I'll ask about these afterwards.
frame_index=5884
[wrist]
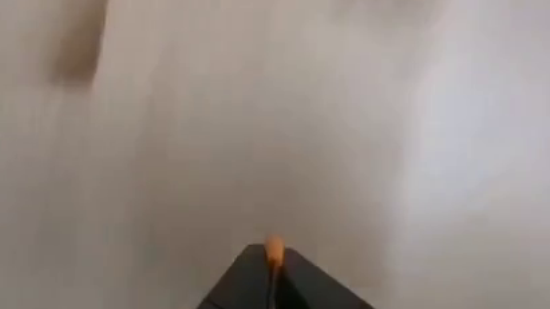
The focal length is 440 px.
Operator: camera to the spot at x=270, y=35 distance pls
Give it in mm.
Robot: 125 millimeters
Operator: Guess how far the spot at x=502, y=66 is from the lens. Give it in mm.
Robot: 121 millimeters
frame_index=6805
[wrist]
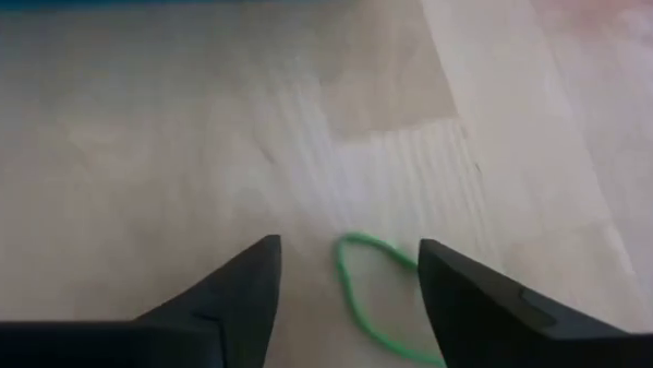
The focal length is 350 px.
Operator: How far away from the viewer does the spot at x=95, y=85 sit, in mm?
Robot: 119 millimeters
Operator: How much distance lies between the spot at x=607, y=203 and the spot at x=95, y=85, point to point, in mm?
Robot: 188 millimeters
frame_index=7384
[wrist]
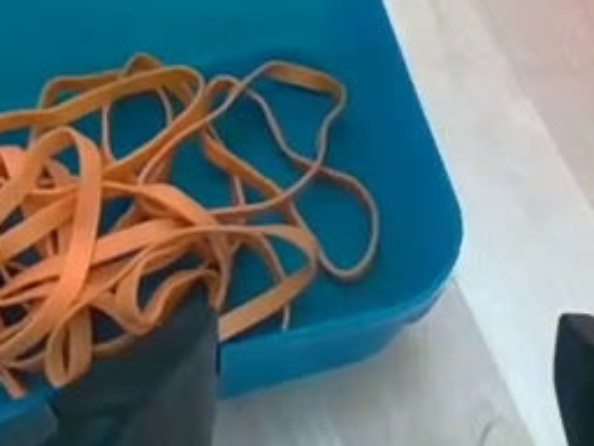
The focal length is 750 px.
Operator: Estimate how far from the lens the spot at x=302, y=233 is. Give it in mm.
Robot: 199 millimeters
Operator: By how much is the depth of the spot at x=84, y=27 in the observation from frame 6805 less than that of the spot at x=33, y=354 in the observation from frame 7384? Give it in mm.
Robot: 84 millimeters
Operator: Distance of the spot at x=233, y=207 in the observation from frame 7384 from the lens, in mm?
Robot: 210 millimeters
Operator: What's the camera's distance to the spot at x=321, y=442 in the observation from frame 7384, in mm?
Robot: 202 millimeters
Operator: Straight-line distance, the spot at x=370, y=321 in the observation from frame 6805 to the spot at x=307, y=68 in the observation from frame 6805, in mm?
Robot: 90 millimeters
